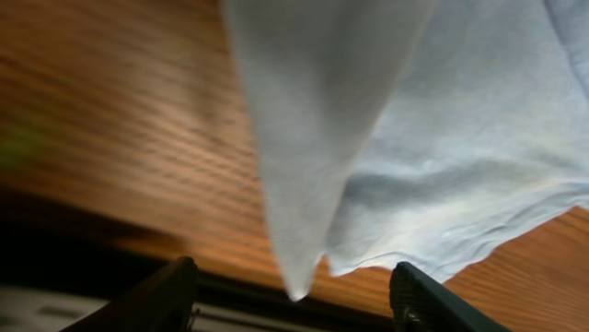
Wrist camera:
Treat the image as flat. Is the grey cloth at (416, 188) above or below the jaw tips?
above
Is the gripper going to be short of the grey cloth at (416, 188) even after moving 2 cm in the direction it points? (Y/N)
Y
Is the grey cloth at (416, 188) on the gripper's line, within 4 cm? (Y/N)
N
